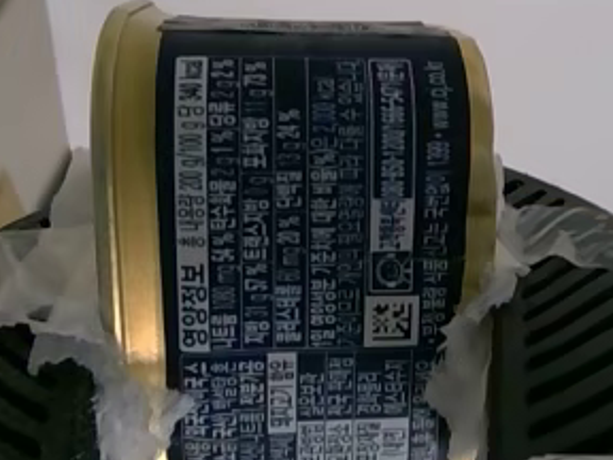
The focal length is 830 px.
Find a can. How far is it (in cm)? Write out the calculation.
Pixel: (296, 171)
Edges: (115, 334), (451, 315)
Apparent span = √((451 − 115)² + (334 − 315)²) = 337 px
Actual span ≈ 4.0 cm
Depth = focal length × actual span ÷ apparent span = 830 × 4.0 ÷ 337 = 9.9 cm
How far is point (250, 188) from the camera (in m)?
0.10
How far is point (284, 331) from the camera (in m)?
0.10
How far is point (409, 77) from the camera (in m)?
0.10
